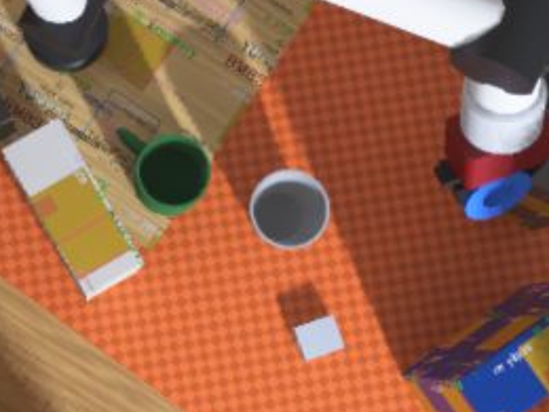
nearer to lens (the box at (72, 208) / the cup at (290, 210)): the box
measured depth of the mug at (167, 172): 1.4 m
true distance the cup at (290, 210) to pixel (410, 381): 0.2 m
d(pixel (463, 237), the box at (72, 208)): 0.5 m
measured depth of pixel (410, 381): 1.4 m
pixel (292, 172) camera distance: 1.4 m
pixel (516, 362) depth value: 1.3 m
